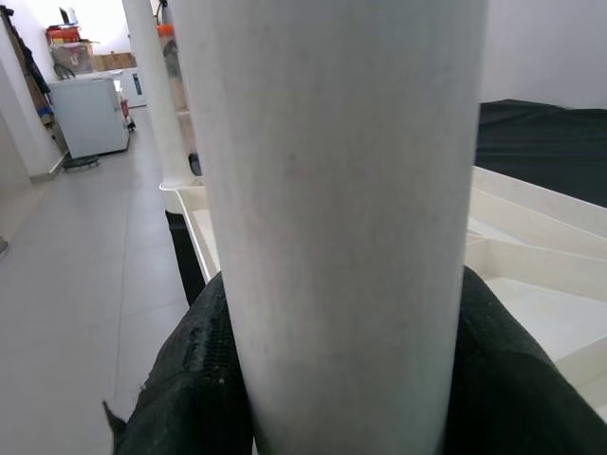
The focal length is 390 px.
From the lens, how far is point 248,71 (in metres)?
0.051

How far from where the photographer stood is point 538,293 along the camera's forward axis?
265mm

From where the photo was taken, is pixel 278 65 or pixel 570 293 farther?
pixel 570 293

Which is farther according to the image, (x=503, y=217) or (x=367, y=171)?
(x=503, y=217)

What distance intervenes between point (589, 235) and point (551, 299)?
85 mm

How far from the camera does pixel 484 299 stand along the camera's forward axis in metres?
0.069

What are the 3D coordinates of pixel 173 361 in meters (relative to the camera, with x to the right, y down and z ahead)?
(-0.021, 0.021, 0.061)

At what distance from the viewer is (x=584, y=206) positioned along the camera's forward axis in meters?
0.318

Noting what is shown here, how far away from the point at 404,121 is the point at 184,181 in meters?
0.395

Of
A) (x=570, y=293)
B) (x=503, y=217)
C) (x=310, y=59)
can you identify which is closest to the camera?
(x=310, y=59)

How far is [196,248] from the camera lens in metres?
0.311

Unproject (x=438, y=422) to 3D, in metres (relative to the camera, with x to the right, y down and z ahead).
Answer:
(0.021, 0.031, 0.061)

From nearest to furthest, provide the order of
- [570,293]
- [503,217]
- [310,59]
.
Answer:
[310,59] → [570,293] → [503,217]

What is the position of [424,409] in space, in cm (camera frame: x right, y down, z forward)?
(1.8, 2.8, 5.8)

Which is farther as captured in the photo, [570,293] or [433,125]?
[570,293]

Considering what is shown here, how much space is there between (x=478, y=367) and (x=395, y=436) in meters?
0.017

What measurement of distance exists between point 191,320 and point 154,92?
1.217ft

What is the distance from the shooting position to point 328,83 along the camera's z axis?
0.164 feet

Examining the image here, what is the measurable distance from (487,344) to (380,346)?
1.9cm

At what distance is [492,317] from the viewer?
65mm

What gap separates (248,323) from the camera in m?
0.057

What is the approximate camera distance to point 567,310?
9.78 inches
